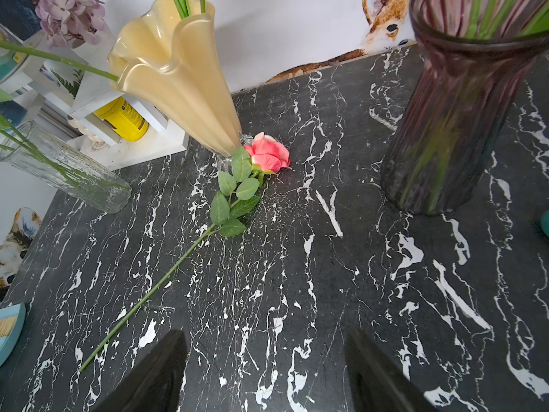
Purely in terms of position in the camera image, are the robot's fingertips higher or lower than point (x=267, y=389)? higher
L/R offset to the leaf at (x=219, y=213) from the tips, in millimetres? left 86 mm
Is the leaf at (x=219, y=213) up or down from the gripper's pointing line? down
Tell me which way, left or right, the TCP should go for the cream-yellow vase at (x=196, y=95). left
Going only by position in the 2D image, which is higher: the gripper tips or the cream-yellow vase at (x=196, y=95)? the cream-yellow vase at (x=196, y=95)
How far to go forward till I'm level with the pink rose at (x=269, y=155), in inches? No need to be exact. ~12 in
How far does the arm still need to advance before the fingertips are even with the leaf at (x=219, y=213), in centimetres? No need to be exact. ~28 cm
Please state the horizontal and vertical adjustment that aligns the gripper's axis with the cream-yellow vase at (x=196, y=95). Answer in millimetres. left 92 mm / up 78 mm
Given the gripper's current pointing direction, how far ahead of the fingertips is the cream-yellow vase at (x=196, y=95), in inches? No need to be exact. ~10 in
